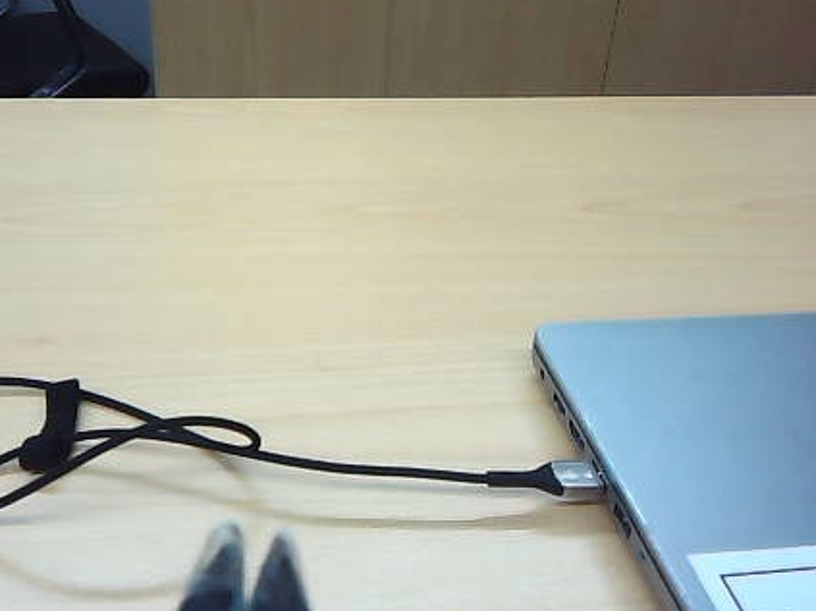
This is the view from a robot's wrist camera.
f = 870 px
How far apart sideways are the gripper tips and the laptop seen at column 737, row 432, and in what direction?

Approximately 15.8 cm to the right.

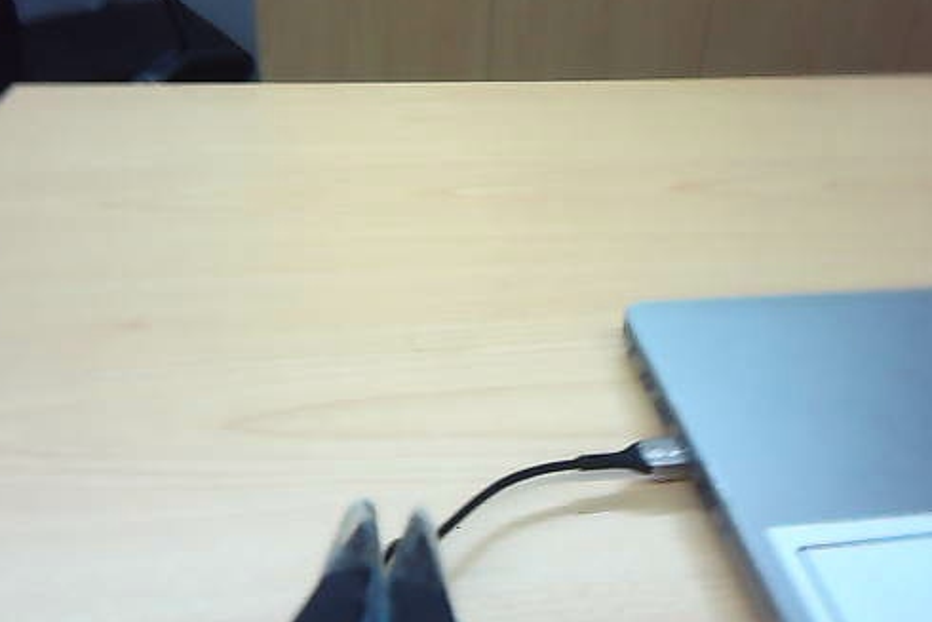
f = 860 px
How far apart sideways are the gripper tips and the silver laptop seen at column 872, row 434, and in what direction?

Approximately 15.7 cm to the right.

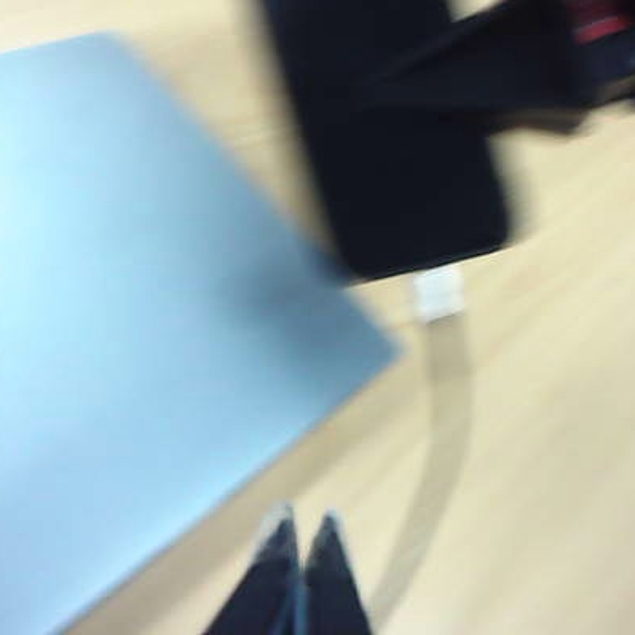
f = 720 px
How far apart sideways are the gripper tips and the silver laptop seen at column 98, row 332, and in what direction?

Approximately 10.2 cm to the left.

